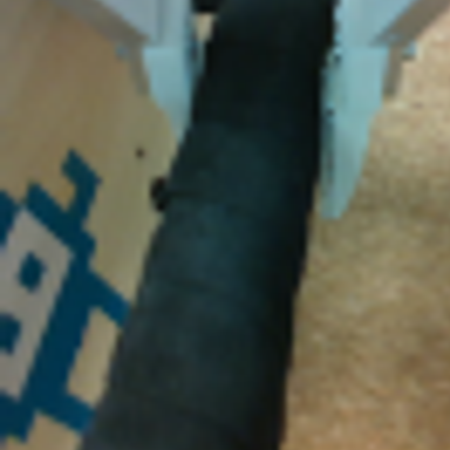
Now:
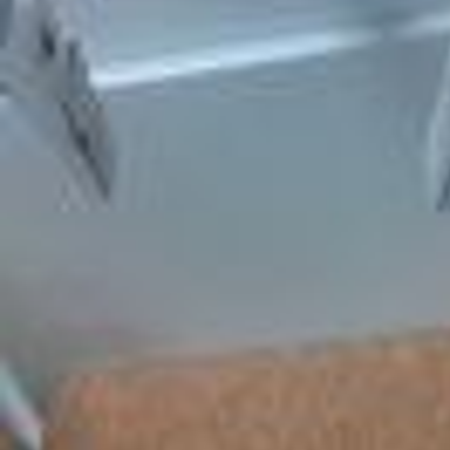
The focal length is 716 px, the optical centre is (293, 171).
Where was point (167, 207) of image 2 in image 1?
out of view
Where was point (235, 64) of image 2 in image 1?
out of view
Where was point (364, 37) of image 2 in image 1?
out of view
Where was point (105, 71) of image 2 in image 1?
out of view
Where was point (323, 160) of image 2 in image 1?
out of view
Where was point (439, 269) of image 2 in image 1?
out of view
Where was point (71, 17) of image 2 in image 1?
out of view
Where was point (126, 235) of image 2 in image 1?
out of view
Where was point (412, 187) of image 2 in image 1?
out of view
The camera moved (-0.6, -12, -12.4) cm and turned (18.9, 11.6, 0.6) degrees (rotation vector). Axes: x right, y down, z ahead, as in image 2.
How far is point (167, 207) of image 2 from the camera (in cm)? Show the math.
Same point in image 1: out of view, so can't triangulate
Estimated depth: about 45.0 cm
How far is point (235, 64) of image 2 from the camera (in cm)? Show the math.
Same point in image 1: out of view, so can't triangulate
Estimated depth: about 38.9 cm
